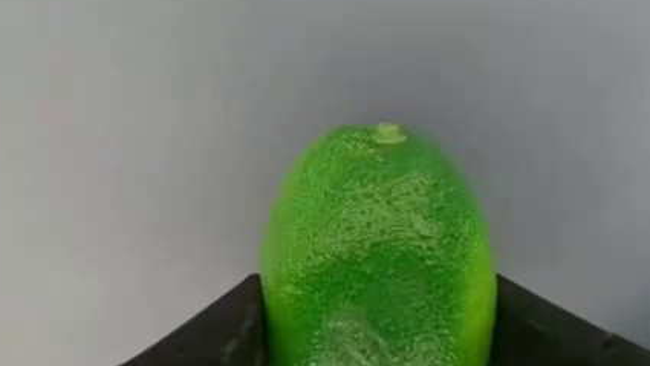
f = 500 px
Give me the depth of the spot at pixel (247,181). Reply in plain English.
Close to 11.9 cm.
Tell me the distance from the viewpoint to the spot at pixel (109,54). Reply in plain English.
I'd say 10.9 cm.
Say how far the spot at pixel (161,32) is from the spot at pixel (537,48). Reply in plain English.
approx 7.8 cm
